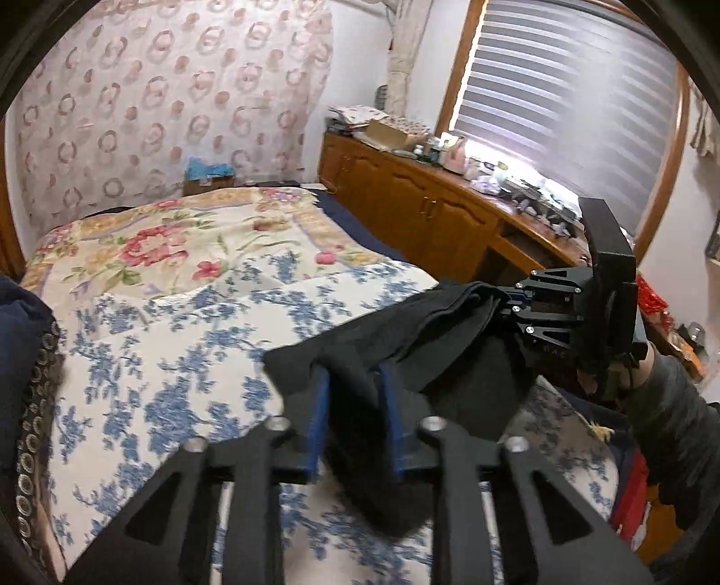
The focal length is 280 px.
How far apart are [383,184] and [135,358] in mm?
1656

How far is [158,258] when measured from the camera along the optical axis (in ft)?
2.350

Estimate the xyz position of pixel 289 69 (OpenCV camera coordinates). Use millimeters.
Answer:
(-469, -1599, 1381)

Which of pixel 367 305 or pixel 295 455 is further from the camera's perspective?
pixel 367 305

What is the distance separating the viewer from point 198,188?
4.705ft

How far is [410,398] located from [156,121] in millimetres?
2011

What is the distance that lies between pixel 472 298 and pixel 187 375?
0.862 feet

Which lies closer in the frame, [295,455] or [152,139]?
[295,455]

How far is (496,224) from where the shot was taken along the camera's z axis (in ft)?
3.691

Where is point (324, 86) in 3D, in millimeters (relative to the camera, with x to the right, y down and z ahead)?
(-245, -1607, 1627)

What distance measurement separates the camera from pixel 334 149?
6.290 feet

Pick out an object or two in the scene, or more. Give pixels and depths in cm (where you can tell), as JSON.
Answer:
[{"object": "window blind", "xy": [563, 104]}, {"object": "blue floral sheet", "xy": [180, 351], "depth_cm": 22.1}, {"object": "black garment", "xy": [441, 333]}, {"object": "flowered quilt", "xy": [180, 239], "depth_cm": 81.5}]

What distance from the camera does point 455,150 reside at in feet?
4.623

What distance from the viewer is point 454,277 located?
1.394 m

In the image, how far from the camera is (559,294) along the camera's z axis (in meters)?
0.209

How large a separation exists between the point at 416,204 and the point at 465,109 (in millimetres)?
871

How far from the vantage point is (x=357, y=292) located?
0.347 metres

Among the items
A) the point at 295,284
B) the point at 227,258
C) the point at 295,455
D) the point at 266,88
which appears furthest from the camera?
the point at 266,88
